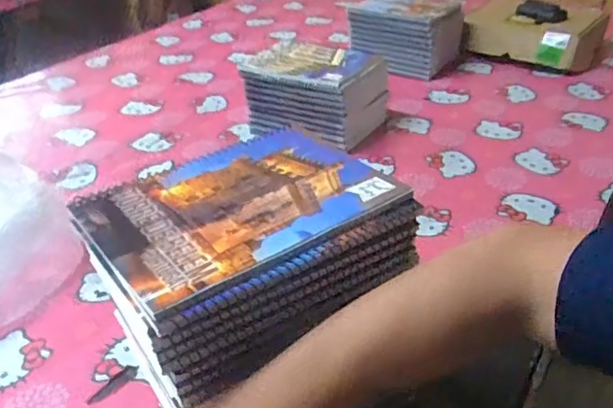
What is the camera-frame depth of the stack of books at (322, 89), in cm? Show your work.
Edges: (239, 72), (388, 98)
Physical span across the line of sight ≈ 25.7 cm
Span in pixels = √((388 − 239)² + (98 − 72)²) = 151 px
Focal length ≈ 570 px
Distance = focal length × physical span / span in pixels = 570 × 25.7 / 151 = 97.0 cm
